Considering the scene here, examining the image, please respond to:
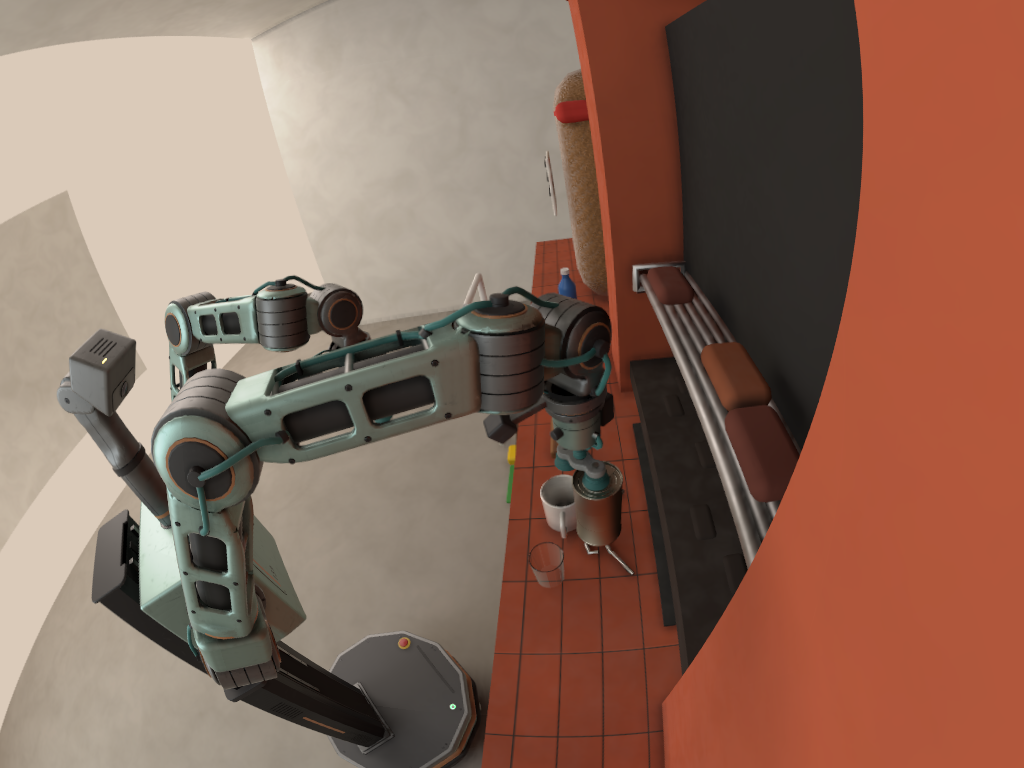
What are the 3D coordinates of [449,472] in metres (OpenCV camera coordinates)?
(-0.349, 0.494, 2.305)

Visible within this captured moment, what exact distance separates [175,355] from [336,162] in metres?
3.393

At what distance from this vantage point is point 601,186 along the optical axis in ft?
3.220

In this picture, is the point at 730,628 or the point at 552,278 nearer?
the point at 730,628

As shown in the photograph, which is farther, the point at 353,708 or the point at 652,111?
the point at 353,708

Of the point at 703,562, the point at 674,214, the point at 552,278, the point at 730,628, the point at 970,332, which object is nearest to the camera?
the point at 970,332

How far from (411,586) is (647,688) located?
1.423 m

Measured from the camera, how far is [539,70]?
8.746ft

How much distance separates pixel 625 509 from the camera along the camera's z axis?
893 mm

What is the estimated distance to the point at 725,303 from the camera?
28.04 inches

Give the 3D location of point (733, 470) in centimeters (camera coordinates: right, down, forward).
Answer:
(27.5, 10.7, 46.7)

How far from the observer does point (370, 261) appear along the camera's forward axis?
377.6 centimetres

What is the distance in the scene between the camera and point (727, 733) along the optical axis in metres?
0.227

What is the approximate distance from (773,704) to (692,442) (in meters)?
0.746

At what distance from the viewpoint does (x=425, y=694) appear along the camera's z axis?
3.650ft

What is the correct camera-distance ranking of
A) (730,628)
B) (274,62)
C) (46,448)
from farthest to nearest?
(46,448), (274,62), (730,628)

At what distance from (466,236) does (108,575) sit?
357.3 centimetres

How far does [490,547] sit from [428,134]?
3123 millimetres

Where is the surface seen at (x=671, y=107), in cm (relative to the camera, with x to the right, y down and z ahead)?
(35.2, -60.9, 74.6)

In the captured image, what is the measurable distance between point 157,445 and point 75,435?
21.795 ft

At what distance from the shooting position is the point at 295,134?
3020 millimetres

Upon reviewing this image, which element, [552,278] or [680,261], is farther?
[552,278]

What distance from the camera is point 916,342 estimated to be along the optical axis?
85 millimetres
